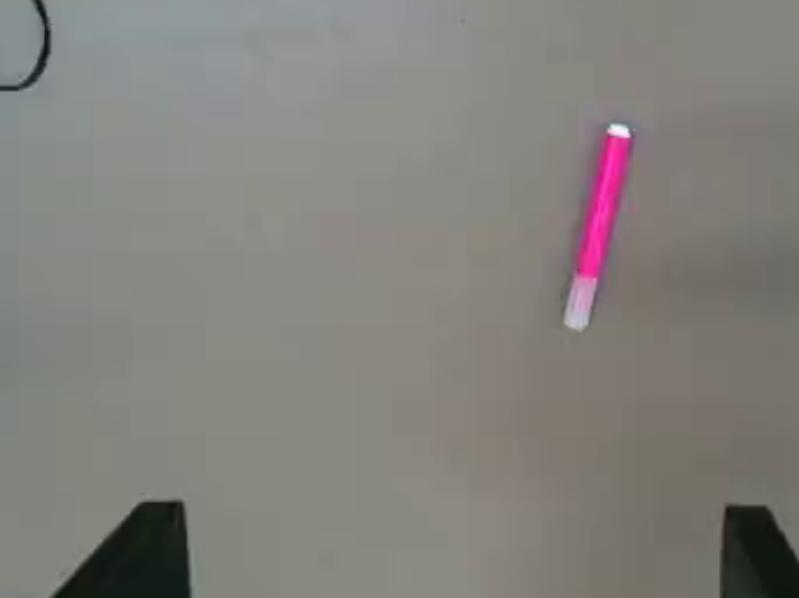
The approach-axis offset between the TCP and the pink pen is 0.412 m.
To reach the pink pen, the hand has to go right.
